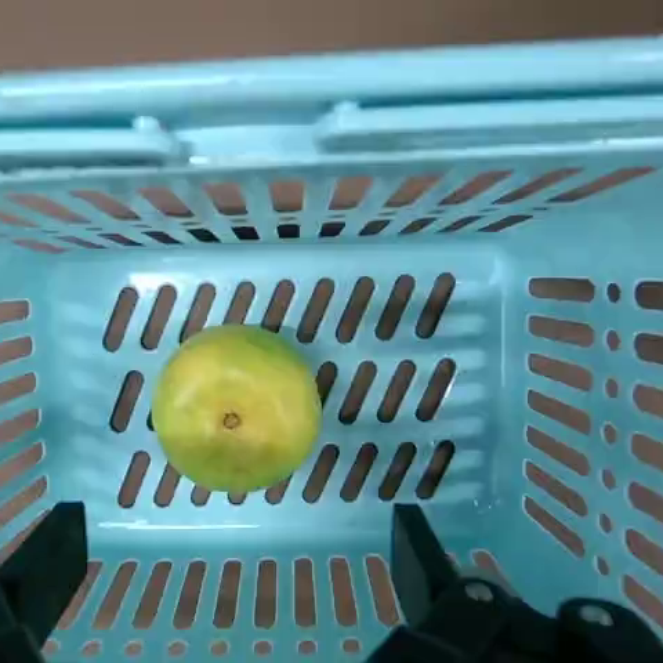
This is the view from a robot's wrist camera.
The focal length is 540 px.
[request] Where do I need to move, side to side and up and down, to be pointing at the green apple at pixel (235,408)?
[reply] 0.009 meters left / 0.009 meters up.
[request] What is the lateral distance, with direction, from the gripper tips to the light blue basket at pixel (300,199)?
[reply] 0.017 meters right.
[request] How far must the end effector move forward until its tips are level with the green apple at pixel (235,408)?
[reply] 0.085 meters.
[request] Along the approach vector, what's the offset from the TCP to the light blue basket at pixel (300,199)?
[reply] 0.030 meters.
